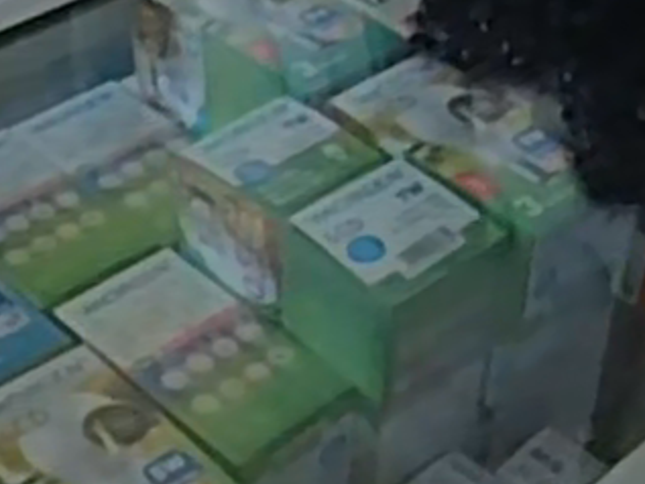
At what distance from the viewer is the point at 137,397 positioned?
22.67 inches

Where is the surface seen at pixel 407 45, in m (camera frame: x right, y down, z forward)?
(0.038, -0.088, 0.659)

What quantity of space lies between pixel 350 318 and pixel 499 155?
0.318 ft

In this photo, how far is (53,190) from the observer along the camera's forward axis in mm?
676

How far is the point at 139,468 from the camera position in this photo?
54.6 centimetres

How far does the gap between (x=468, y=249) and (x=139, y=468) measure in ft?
0.487

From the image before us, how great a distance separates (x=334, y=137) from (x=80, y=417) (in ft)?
0.516

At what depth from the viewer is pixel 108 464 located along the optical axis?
545mm

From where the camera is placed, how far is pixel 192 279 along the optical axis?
631 mm

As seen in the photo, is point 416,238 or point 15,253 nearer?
point 416,238

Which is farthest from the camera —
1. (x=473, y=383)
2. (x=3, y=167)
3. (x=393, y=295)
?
(x=3, y=167)

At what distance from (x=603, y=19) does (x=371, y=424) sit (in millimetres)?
204

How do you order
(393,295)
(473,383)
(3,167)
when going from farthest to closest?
(3,167) → (473,383) → (393,295)

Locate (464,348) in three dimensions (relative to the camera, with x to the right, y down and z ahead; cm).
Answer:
(5.7, 4.3, 59.4)

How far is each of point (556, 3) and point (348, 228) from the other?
0.157 metres

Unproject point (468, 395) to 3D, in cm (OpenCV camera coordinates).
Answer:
(6.1, 6.4, 62.0)

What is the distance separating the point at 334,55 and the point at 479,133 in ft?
0.255

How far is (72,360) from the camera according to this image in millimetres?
588

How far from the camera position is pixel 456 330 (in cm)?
58.4

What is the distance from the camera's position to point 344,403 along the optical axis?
58.8 centimetres

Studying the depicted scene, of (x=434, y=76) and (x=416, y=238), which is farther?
(x=434, y=76)

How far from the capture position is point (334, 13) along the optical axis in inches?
26.87
